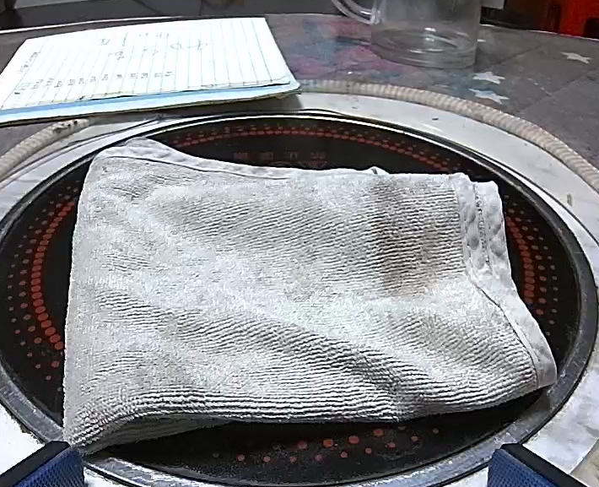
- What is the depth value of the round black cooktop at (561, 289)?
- 8.2 in
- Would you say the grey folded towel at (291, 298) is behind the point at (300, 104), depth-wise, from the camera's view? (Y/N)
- N
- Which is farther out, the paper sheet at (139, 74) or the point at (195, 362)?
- the paper sheet at (139, 74)
